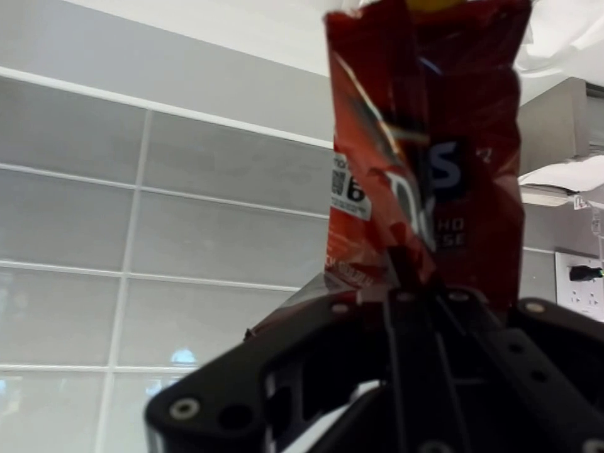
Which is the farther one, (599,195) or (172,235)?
(599,195)

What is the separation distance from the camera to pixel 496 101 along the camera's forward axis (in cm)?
14.5

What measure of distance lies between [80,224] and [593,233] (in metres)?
0.838

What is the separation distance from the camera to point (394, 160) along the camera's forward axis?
5.55 inches

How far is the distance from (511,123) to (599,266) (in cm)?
82.3

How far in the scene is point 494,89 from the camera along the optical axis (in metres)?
0.144

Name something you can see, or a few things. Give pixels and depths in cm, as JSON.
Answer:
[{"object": "bag", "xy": [472, 119], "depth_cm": 14.6}]

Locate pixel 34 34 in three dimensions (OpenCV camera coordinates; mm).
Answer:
(-296, -212, 523)

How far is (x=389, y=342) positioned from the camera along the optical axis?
97mm

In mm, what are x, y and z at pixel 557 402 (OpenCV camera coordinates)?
(43, 30, 77)

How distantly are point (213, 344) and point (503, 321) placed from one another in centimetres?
48.9

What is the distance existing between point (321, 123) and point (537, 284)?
0.456m

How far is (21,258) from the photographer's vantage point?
0.500m

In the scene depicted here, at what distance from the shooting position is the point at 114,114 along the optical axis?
1.827 ft

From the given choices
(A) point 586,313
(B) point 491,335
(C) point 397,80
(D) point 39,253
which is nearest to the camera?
(B) point 491,335

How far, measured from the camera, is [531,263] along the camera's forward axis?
763 mm

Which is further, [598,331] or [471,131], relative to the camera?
[471,131]

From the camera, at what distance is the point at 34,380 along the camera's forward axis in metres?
0.491
